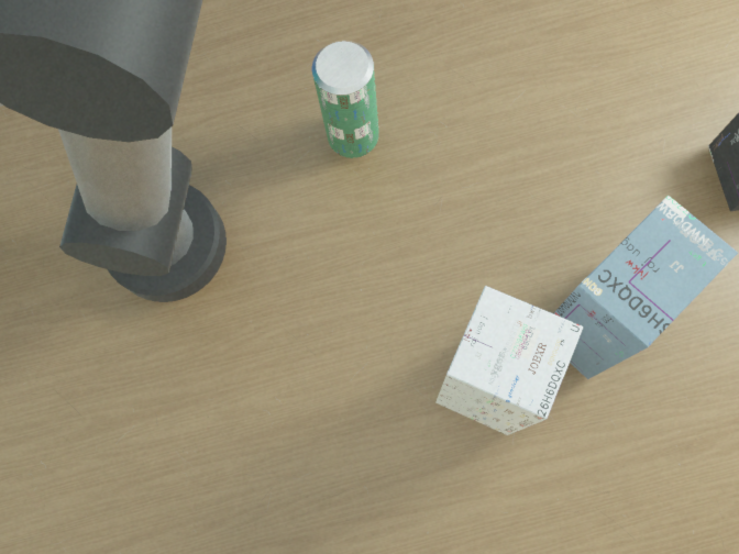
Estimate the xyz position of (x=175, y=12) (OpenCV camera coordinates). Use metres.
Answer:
(-0.083, -0.113, 0.303)

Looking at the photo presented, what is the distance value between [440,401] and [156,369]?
0.272 metres

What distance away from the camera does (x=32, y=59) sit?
28.2cm

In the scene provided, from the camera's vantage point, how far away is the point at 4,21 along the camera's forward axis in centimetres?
26.6

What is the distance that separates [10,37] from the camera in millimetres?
268

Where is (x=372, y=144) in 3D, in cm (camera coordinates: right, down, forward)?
(0.3, -13.3, 71.5)

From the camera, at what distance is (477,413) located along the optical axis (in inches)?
23.54

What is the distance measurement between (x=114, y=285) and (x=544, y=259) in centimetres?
42.3

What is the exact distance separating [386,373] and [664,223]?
10.94 inches

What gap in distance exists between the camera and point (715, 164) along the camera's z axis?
0.704 meters

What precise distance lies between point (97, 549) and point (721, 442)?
0.565 metres

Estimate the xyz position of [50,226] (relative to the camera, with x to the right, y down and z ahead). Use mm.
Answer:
(-329, -52, 726)

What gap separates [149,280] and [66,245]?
0.355ft

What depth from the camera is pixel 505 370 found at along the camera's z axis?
0.475 m

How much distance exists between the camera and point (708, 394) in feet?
2.131

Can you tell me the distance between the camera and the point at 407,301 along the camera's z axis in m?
0.686

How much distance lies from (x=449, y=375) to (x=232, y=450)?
0.890ft

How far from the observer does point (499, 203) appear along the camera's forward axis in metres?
0.708
